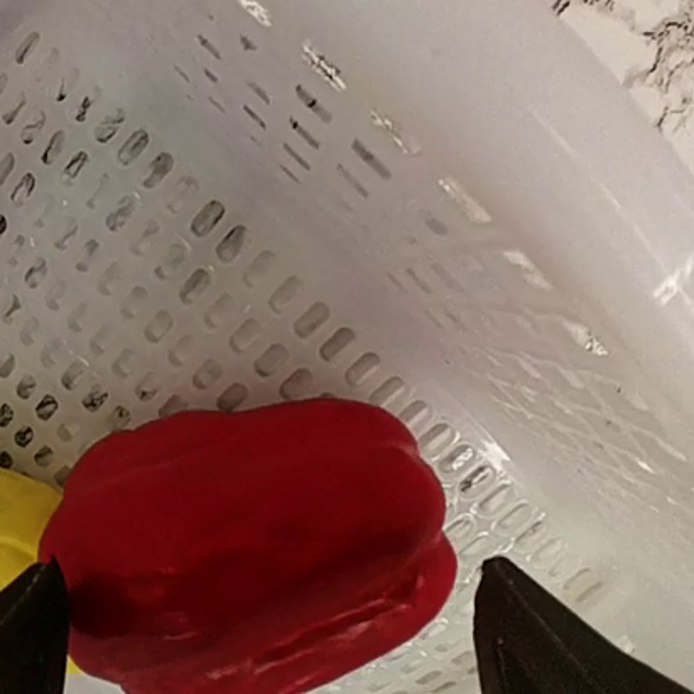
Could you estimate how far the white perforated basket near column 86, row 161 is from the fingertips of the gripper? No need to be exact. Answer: ~12 centimetres.
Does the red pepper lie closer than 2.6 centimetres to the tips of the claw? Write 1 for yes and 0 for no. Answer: 1
